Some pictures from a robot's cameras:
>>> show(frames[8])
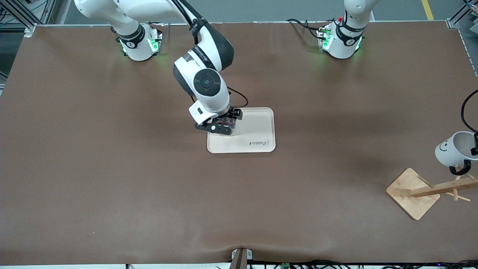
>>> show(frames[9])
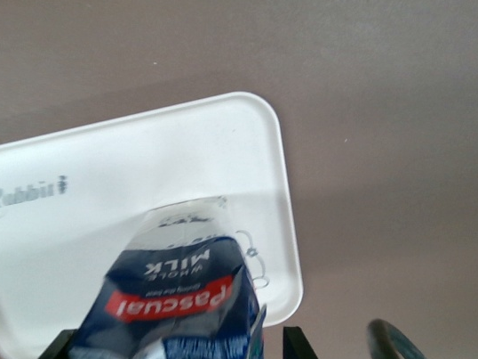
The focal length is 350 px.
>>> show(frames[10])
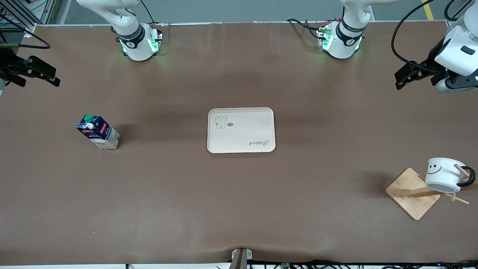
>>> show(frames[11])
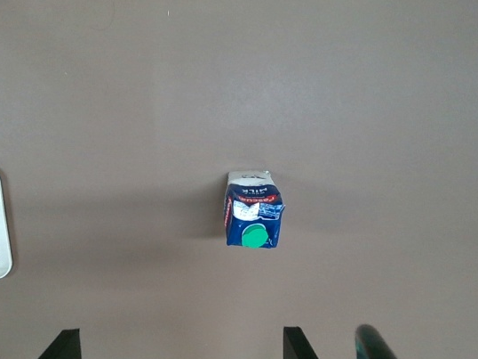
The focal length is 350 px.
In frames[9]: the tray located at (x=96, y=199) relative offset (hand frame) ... Left: 84mm, then up: 51mm, then forward: 149mm
